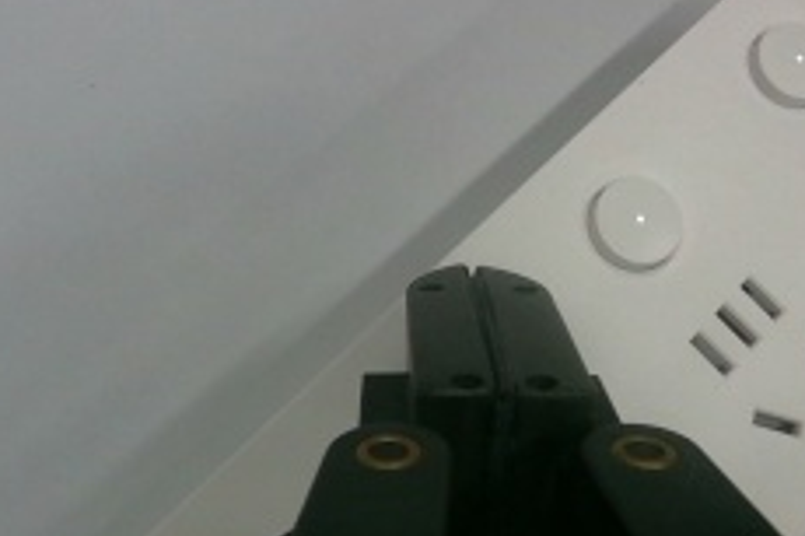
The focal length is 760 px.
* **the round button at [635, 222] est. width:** 1.5 centimetres
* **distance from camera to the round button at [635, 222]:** 12.0 centimetres
